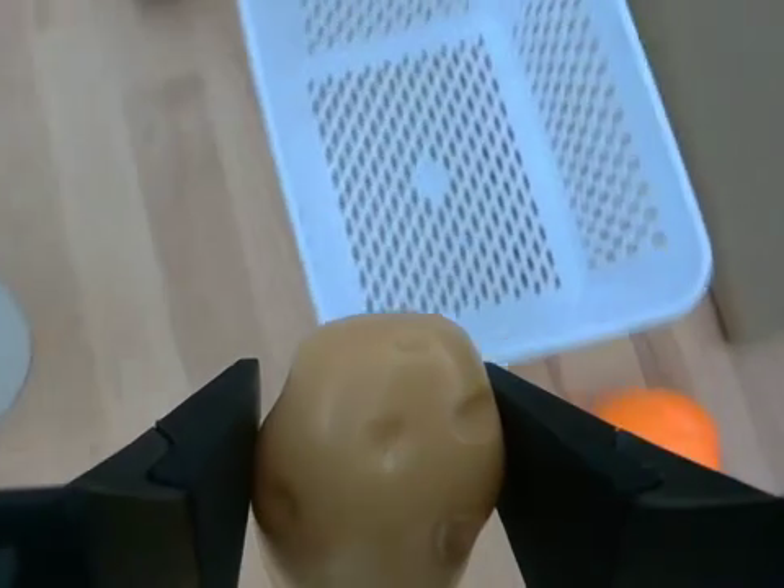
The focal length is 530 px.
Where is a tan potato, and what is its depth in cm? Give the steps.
Pixel: (378, 428)
Edges: (257, 450), (503, 450)
Size in the image = 503 − 257 = 246 px
Actual size ≈ 4.1 cm
Depth = focal length × actual size ÷ size in the image = 530 × 4.1 ÷ 246 = 8.8 cm
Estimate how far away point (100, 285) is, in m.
0.29
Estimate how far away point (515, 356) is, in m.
0.20
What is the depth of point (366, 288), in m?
0.28
